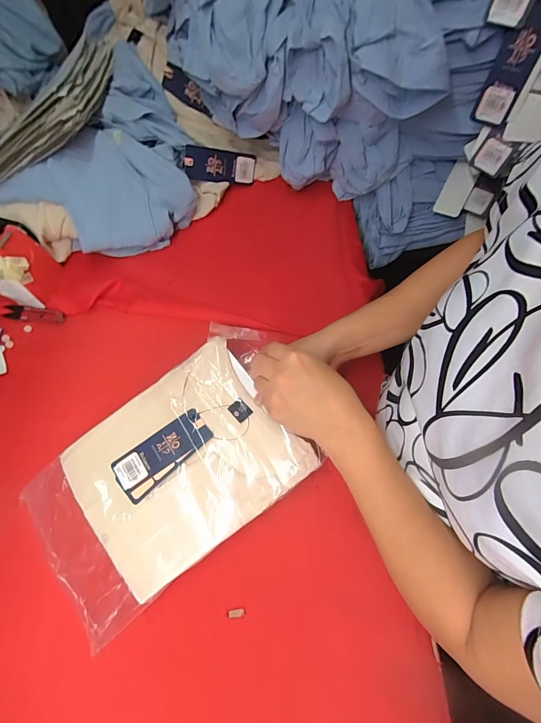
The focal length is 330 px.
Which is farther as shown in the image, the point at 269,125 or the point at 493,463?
the point at 269,125

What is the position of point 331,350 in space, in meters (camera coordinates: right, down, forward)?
(0.071, -0.004, 0.398)

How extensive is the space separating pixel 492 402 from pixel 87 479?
0.415m

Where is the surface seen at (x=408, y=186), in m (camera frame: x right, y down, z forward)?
(0.234, -0.281, 0.629)

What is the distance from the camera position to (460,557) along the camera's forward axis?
0.245 m

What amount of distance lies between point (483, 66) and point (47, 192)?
1.996 ft

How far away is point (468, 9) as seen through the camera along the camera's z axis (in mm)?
449

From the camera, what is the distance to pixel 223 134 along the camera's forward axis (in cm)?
63.4

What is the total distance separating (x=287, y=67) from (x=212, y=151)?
0.526 ft

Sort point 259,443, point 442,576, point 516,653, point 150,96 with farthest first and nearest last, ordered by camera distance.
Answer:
point 150,96
point 259,443
point 442,576
point 516,653

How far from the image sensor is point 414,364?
1.001 ft

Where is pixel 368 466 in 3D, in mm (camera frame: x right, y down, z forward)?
(88, 98, 283)

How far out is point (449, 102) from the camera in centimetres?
53.4

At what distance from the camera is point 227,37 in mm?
484

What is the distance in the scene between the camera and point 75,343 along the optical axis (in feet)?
1.700

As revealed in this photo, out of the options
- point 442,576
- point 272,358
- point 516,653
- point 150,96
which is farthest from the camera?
point 150,96

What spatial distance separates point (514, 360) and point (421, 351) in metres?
0.080

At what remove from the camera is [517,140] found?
0.499 meters

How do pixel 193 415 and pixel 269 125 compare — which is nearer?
pixel 193 415

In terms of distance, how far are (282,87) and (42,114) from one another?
0.347 metres

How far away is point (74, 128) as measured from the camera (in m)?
0.506

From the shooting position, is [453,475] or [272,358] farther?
[272,358]

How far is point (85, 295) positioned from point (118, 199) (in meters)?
0.153
